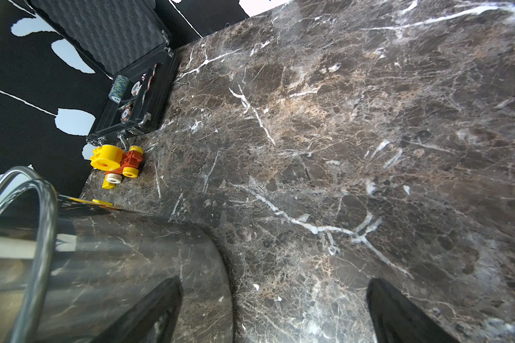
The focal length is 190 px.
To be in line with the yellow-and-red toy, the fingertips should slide 32cm left.
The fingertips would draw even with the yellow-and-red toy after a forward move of 30cm.
